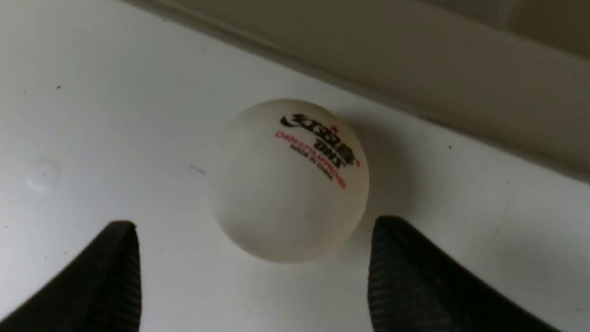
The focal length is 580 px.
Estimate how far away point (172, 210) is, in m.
0.167
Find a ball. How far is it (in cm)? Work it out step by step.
Position in the image: (288, 175)
Edge pixels: (278, 99), (298, 261)
Apparent span = √((298 − 278)² + (261 − 99)²) = 163 px
Physical span ≈ 3.7 cm
Distance = focal length × physical span ÷ apparent span = 580 × 3.7 ÷ 163 = 13.2 cm
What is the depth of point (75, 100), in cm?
18.0
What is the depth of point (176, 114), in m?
0.175
